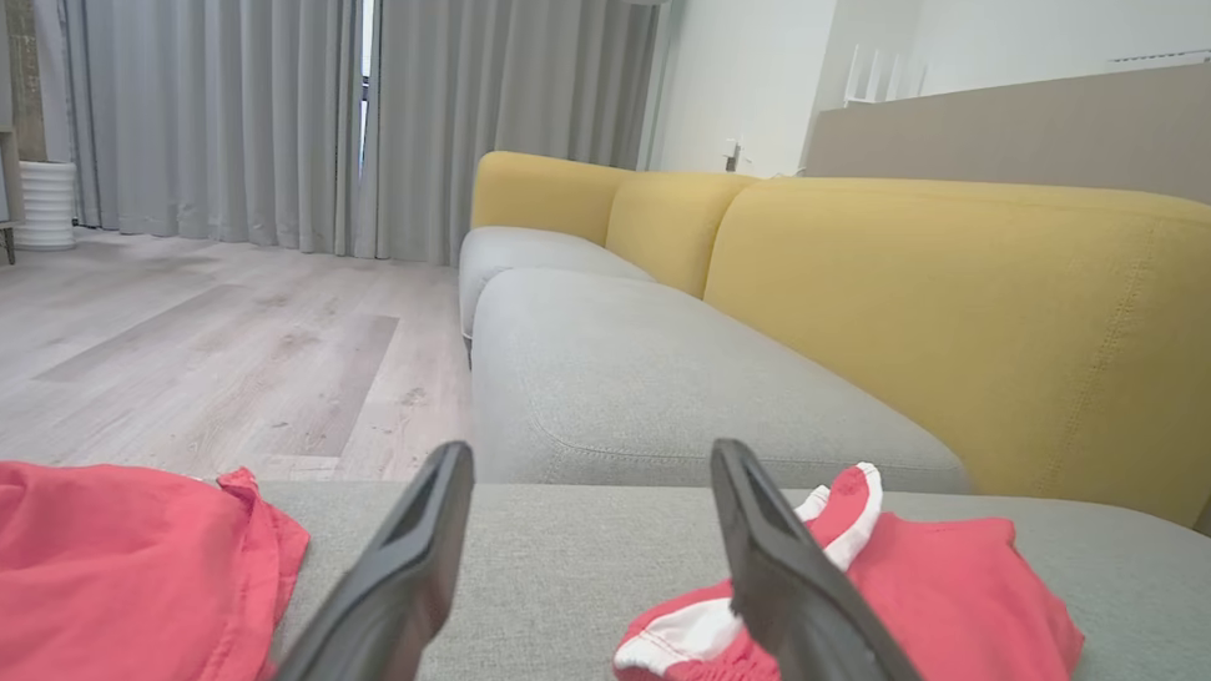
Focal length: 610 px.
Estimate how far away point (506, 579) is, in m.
0.314
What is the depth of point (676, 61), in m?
2.940
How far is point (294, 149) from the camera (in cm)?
313.5
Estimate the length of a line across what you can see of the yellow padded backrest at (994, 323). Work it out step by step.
Physical size ≈ 40.1 cm
Opposite edges: (971, 475), (1016, 186)
Size in the image = √((1016 − 971)² + (475 − 186)²) = 292 px
